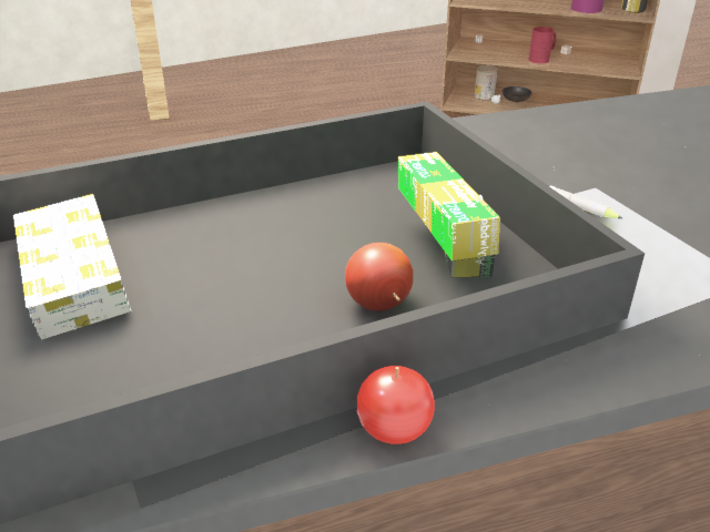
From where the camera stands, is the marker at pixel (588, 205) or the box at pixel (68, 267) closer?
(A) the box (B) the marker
(A)
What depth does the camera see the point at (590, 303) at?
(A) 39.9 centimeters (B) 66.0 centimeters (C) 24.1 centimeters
(B)
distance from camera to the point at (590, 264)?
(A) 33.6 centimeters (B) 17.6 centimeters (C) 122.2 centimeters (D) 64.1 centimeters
(D)
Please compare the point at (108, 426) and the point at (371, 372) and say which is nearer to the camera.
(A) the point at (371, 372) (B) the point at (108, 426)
(B)
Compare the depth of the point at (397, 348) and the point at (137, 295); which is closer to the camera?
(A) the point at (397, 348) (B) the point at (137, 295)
(A)
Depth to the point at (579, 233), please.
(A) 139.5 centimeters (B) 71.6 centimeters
(B)
